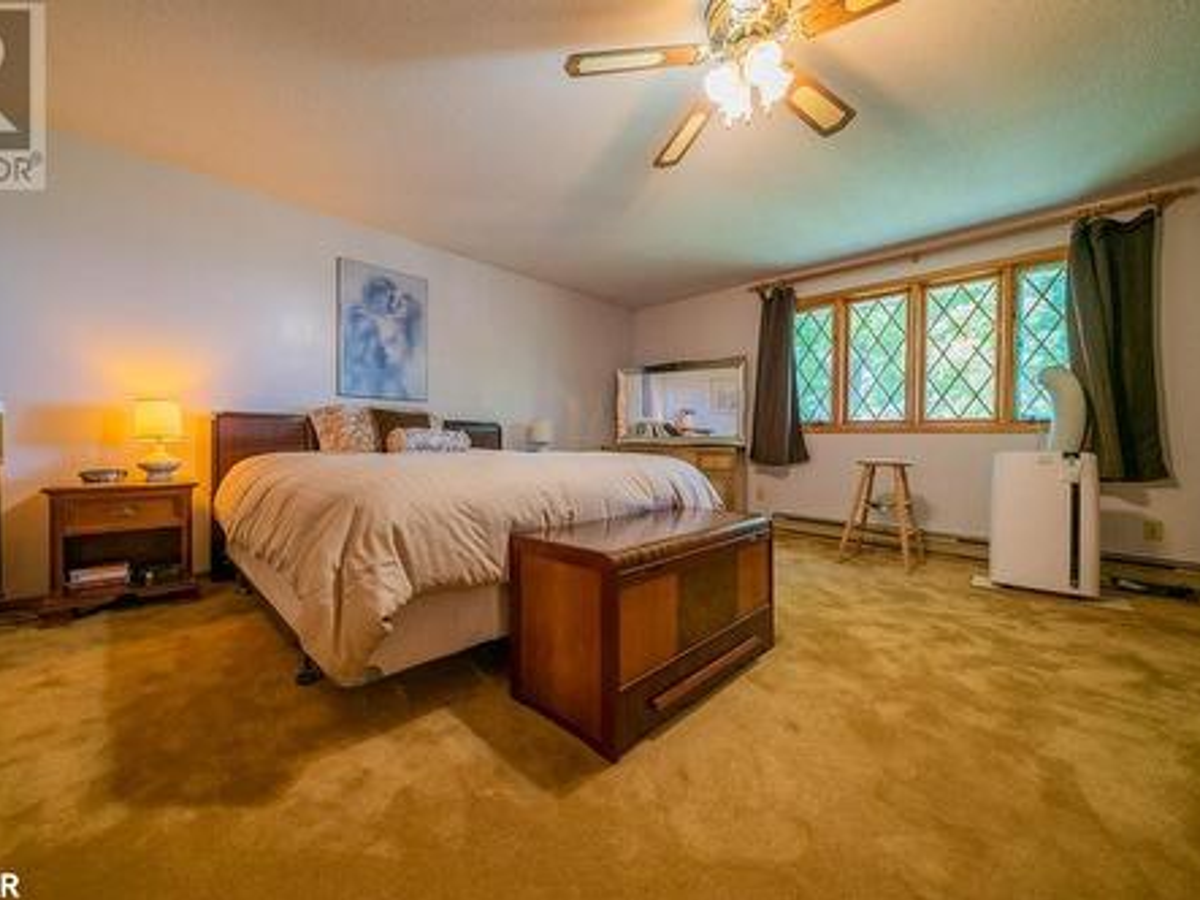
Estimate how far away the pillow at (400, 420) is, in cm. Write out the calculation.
Edges: (372, 422), (431, 422)
Actual size ≈ 38.3 cm
Apparent size = 431 - 372 = 59 px
Focal length ≈ 480 px
Distance = focal length · actual size / apparent size = 480 · 38.3 / 59 = 311.6 cm
